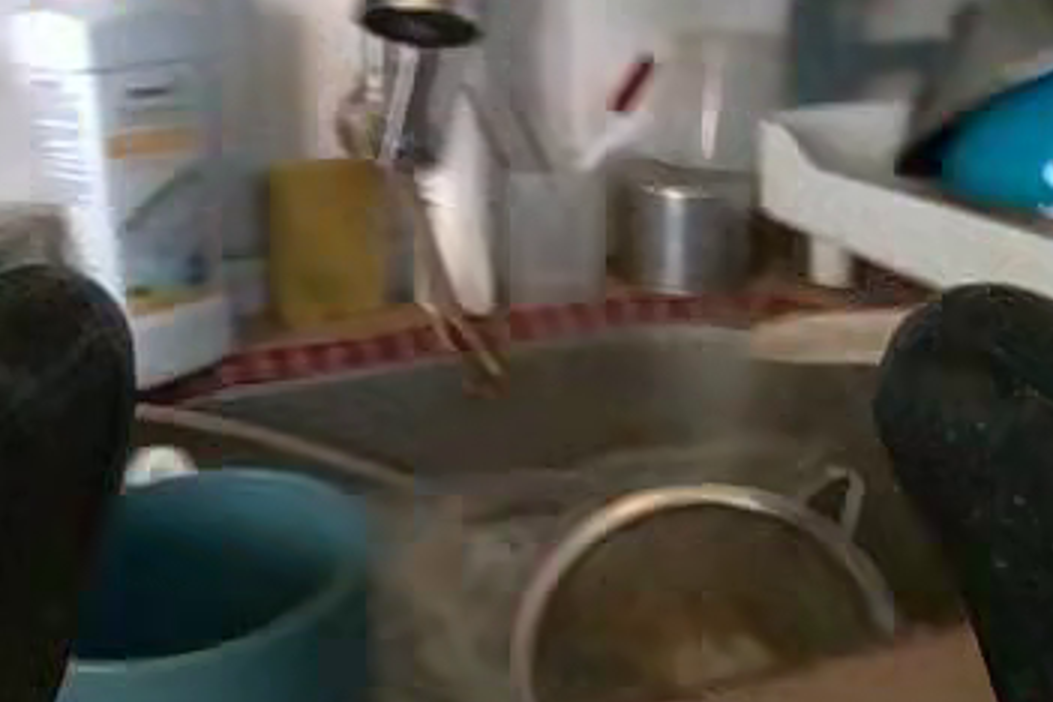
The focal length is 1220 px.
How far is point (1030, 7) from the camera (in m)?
0.63
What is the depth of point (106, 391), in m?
0.09
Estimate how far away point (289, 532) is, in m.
0.29
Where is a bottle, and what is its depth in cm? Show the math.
Pixel: (118, 67)
Endpoints: (39, 161), (212, 148)
Apparent span = √((212 - 39)² + (161 - 148)²) = 173 px
Real span ≈ 8.3 cm
Distance = focal length · real span / apparent span = 1220 · 8.3 / 173 = 58.5 cm
